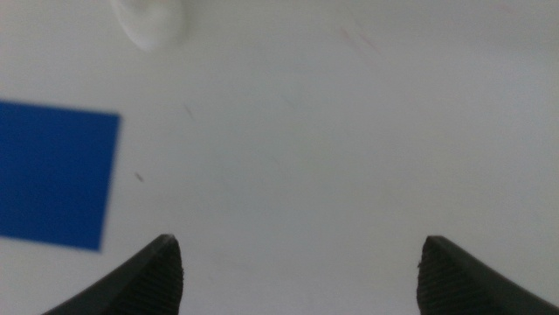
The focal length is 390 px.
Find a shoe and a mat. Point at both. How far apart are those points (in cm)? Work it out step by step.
Shoe: pixel (150, 20), depth ~ 31.5 cm
Mat: pixel (52, 175), depth ~ 30.1 cm
Difference in the image plane ~ 14.1 cm
Depth difference = 31.5 - 30.1 = 1.4 cm
Straight-line distance = sqrt(difference in the image plane**2 + depth difference**2) = sqrt(14.1**2 + 1.4**2) = 14.2 cm
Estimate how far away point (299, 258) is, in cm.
27.2
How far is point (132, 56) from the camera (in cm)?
31.2
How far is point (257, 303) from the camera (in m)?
0.27
